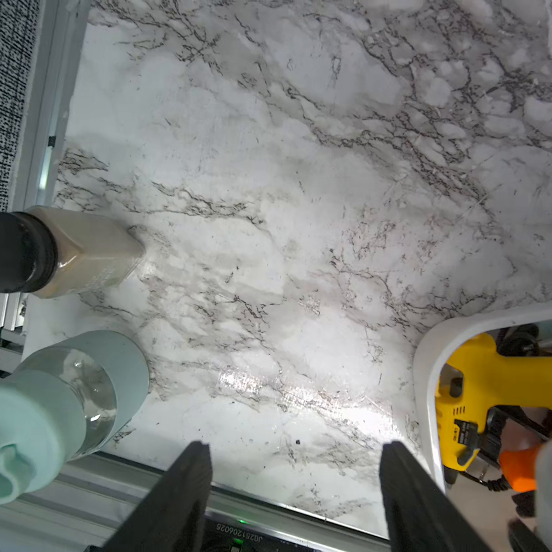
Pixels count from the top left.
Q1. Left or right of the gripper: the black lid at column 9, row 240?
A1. left

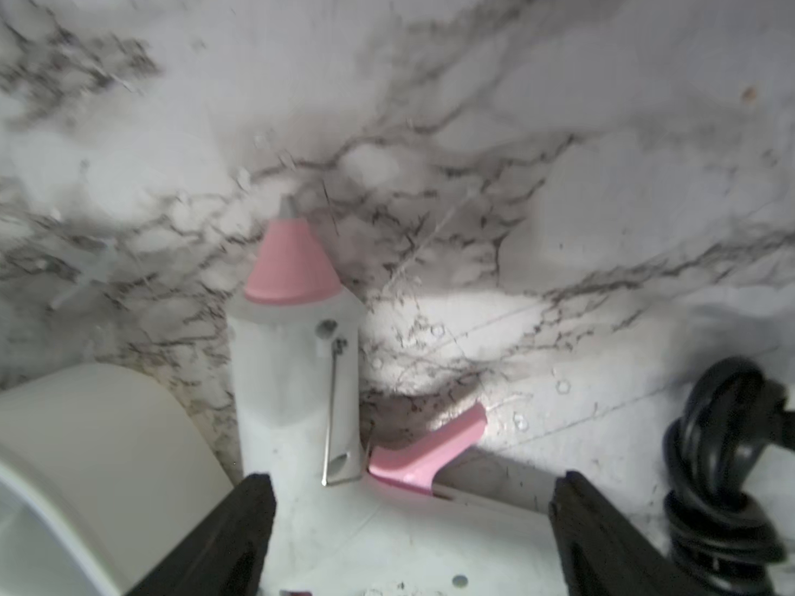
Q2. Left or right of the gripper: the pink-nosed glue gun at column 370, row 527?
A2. left

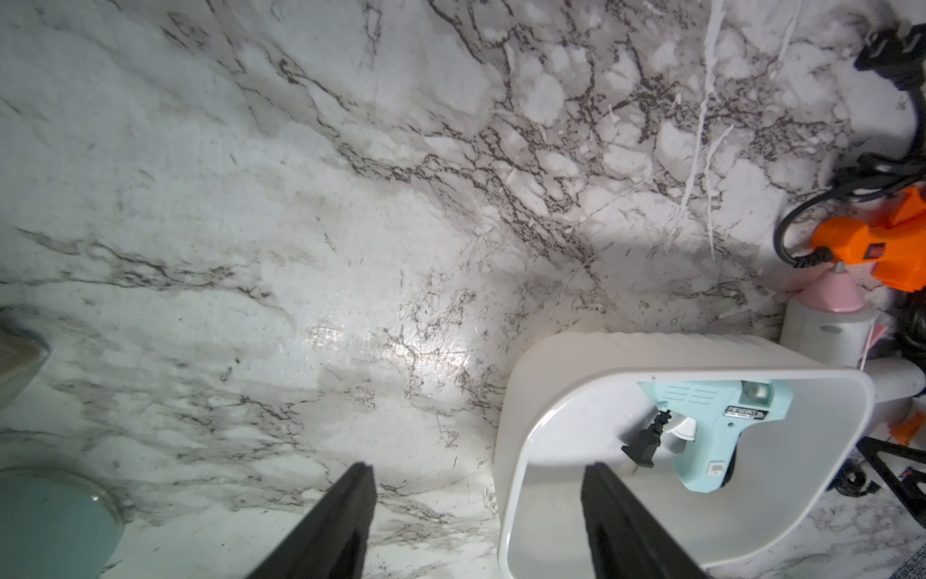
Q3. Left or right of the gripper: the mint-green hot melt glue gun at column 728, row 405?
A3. right

